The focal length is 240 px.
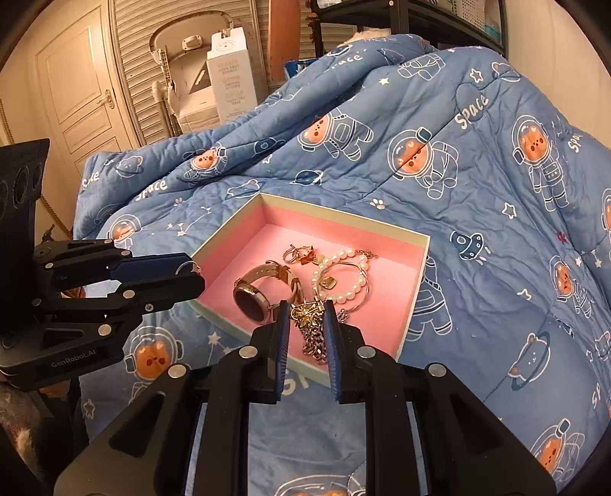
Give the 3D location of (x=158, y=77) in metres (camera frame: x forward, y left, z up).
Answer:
(0.888, 0.847, 0.976)

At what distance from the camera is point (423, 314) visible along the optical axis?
19.2 cm

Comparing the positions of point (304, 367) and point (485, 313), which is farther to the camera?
point (485, 313)

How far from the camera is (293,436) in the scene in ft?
0.437

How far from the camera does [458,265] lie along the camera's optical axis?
225 mm

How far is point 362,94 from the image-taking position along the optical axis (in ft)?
0.886

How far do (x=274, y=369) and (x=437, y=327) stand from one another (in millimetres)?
174

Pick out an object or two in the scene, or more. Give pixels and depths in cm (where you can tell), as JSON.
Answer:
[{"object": "white carton", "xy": [231, 76], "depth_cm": 47.8}, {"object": "small gold ornament", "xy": [305, 311], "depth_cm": 12.3}, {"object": "louvred door", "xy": [138, 45]}, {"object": "pearl bracelet", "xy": [343, 275]}, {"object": "watch", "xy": [251, 298], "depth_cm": 18.9}]

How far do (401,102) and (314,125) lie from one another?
0.136 m

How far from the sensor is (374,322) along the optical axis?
0.197 m

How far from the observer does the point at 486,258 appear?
0.227 m

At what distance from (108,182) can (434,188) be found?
53.0 centimetres

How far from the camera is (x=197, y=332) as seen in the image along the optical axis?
201mm

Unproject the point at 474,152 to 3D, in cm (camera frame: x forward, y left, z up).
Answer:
(24.0, -23.2, 12.9)

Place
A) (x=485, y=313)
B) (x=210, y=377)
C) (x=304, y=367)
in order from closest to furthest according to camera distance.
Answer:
(x=210, y=377) → (x=304, y=367) → (x=485, y=313)

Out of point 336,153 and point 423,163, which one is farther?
point 336,153

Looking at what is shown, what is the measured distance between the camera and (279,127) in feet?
1.140

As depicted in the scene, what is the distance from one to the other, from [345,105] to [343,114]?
0.056 ft
